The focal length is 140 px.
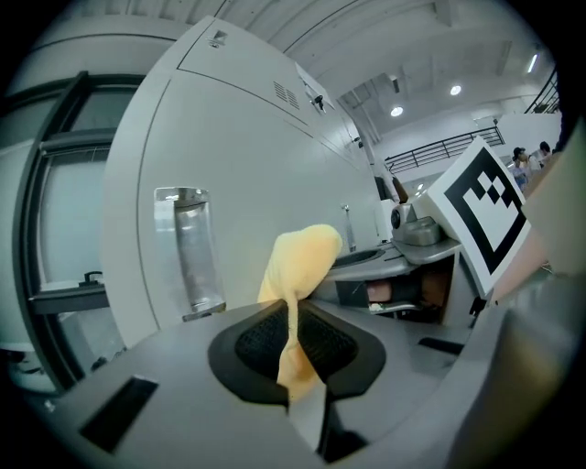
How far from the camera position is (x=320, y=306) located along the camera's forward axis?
88 mm

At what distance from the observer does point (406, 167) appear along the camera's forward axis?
4.785 metres

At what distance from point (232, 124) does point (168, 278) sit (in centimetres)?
17.0

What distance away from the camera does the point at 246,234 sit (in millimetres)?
129

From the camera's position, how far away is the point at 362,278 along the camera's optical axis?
7.6 centimetres

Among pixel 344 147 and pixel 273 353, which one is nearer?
pixel 273 353

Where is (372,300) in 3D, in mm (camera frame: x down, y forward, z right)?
(45, 76, 51)

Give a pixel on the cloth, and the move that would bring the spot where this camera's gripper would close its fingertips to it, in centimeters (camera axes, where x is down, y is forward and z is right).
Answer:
[299, 261], offset (-3.1, -1.0, -0.3)

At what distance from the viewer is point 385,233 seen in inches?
25.21

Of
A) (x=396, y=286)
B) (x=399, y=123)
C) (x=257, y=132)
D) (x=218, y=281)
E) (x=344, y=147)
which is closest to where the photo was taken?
(x=396, y=286)

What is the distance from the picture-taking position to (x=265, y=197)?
15.1 centimetres

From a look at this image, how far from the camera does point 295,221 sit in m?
0.179

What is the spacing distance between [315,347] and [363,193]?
0.491 meters

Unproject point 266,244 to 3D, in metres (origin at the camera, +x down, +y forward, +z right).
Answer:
(0.014, 0.143, -0.027)

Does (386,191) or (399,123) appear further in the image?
(399,123)

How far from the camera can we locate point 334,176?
0.294 metres

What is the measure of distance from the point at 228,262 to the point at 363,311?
11.0cm

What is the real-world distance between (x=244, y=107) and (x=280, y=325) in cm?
25.1
